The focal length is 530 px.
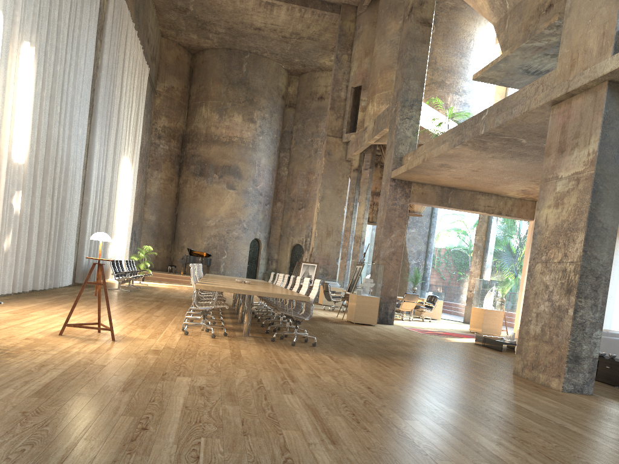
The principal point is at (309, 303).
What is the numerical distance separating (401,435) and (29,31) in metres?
9.43

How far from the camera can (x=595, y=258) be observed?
6.59 meters

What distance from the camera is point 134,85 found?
19.0 meters

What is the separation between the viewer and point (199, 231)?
26.5 m

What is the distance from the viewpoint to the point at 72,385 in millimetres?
4134

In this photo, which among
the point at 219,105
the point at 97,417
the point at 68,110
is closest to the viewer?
the point at 97,417

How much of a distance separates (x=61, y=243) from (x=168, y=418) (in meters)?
10.1

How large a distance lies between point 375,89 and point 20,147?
12253 millimetres

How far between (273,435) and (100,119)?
45.8 feet

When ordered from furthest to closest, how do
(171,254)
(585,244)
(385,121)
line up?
(171,254)
(385,121)
(585,244)

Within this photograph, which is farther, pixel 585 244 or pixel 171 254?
pixel 171 254

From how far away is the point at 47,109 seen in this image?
412 inches

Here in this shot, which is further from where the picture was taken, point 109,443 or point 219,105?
point 219,105

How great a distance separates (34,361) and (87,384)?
931 millimetres

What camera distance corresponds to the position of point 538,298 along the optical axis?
24.1 ft

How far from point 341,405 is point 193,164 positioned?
24.3 metres

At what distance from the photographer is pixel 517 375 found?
7.63m

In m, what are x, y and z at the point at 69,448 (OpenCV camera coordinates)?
(-1.28, 0.77, 2.83)

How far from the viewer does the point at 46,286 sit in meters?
11.5

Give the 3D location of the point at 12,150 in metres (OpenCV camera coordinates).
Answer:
(-5.00, -2.58, 8.96)

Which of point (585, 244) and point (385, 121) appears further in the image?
point (385, 121)

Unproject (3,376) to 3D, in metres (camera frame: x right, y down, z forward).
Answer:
(-2.39, 0.57, 4.15)

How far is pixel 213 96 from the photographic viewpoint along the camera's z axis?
2620cm
